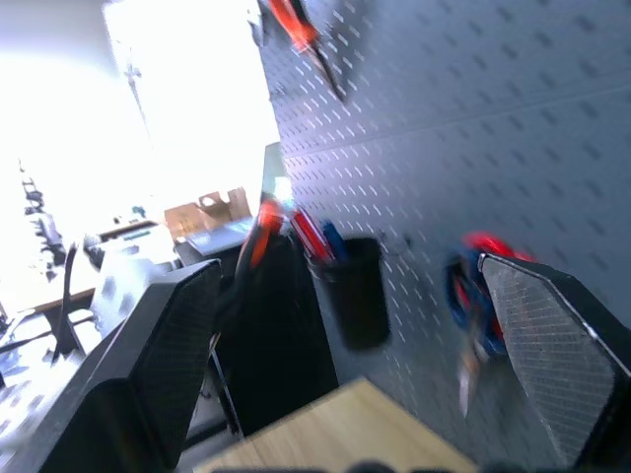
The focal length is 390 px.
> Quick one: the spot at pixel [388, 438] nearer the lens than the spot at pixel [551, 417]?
No.
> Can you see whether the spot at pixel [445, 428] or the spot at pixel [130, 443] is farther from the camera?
spot at pixel [445, 428]
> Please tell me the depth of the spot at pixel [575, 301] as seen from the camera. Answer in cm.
7.3
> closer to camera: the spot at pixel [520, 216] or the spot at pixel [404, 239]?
spot at pixel [520, 216]
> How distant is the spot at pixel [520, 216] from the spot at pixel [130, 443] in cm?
27.4
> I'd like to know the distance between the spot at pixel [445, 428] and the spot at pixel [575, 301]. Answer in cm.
45.5
